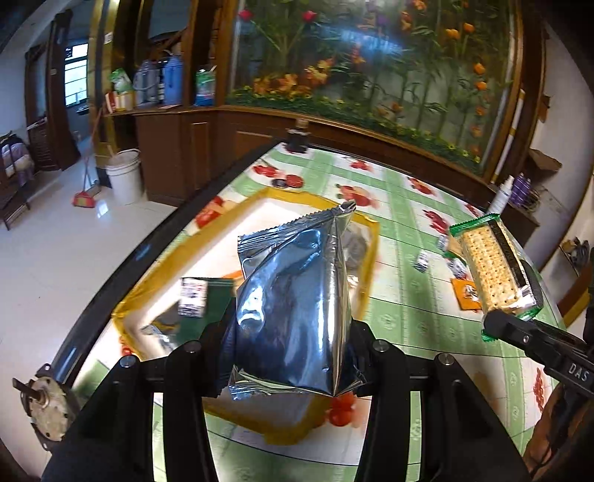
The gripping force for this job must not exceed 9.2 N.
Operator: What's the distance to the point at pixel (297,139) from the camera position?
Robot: 0.574 meters
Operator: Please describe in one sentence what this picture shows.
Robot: A black gripper holds a shiny foil packet above a tray on a table with a patterned cloth, while other packets lie nearby and a second gripper is visible at the right.
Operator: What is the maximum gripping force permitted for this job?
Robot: 9.2 N
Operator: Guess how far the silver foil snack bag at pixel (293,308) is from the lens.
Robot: 0.080 meters
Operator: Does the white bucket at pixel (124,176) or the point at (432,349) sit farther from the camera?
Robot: The white bucket at pixel (124,176)
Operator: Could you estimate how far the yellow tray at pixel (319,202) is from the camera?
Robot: 0.331 meters
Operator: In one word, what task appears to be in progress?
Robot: Sorting
